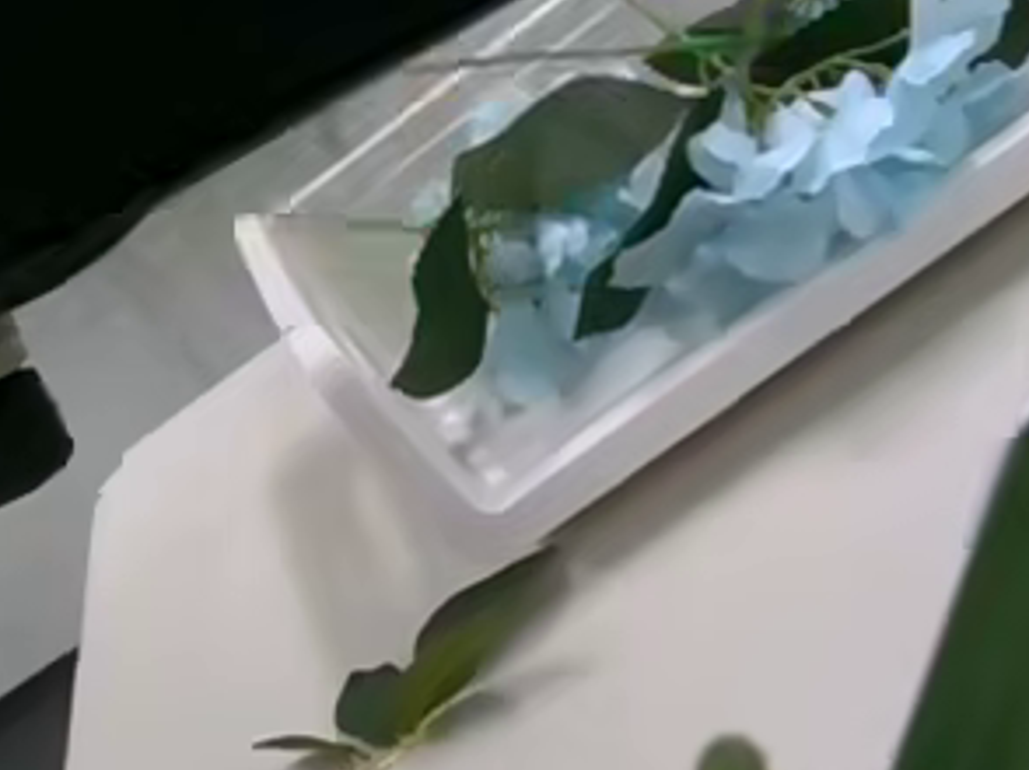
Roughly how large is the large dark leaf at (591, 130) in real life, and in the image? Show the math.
True size ≈ 9.0 cm
Endpoints: (474, 208), (655, 88)
Size in the image = √((655 - 474)² + (208 - 88)²) = 217 px
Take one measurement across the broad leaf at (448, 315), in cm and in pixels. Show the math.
True size ≈ 8.1 cm
Endpoints: (433, 397), (467, 214)
Size in the image = √((467 - 433)² + (397 - 214)²) = 186 px
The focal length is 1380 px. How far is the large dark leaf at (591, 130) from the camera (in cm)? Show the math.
Distance from the camera = focal length · true size / size in the image = 1380 · 9.0 / 217 = 57.2 cm
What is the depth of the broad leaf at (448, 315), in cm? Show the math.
Distance from the camera = focal length · true size / size in the image = 1380 · 8.1 / 186 = 60.1 cm
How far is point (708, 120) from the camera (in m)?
0.497
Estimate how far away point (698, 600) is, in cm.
46.0
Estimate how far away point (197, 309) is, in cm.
222.6
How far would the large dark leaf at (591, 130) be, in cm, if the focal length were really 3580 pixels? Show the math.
Distance from the camera = focal length · true size / size in the image = 3580 · 9.0 / 217 = 148.5 cm
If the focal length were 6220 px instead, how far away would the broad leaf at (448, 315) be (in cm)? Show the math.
Distance from the camera = focal length · true size / size in the image = 6220 · 8.1 / 186 = 270.9 cm
